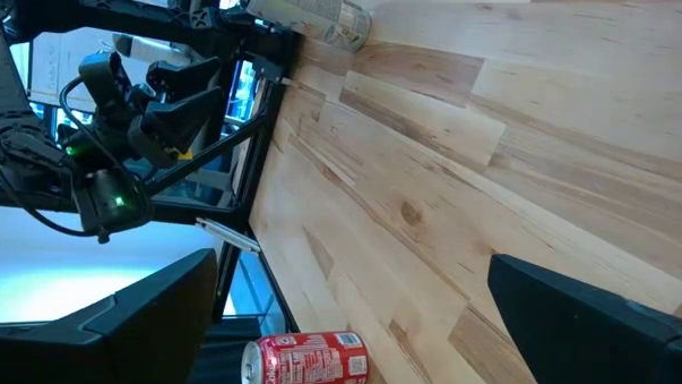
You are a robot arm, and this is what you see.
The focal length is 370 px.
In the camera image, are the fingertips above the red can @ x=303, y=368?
Yes
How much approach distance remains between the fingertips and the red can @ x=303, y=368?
17.4 centimeters
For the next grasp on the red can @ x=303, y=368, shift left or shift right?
Left
